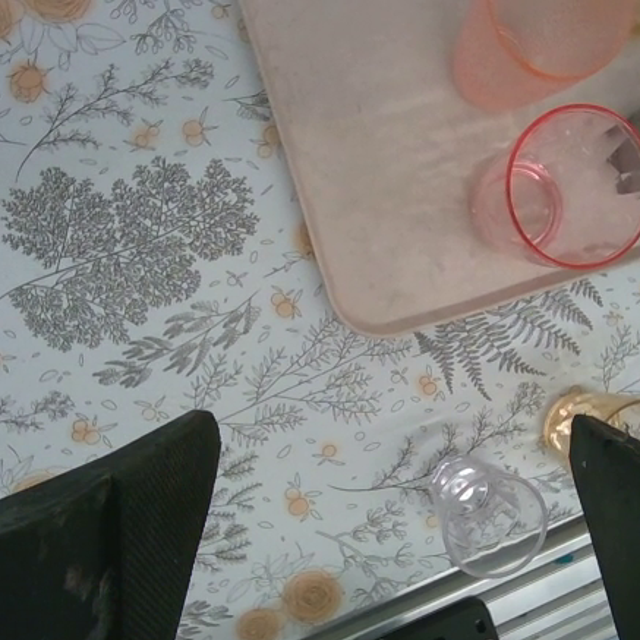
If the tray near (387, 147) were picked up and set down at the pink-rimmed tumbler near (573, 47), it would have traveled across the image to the right.
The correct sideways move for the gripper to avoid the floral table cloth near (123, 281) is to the right.
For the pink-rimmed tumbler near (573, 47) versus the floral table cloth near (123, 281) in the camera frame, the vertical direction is up.
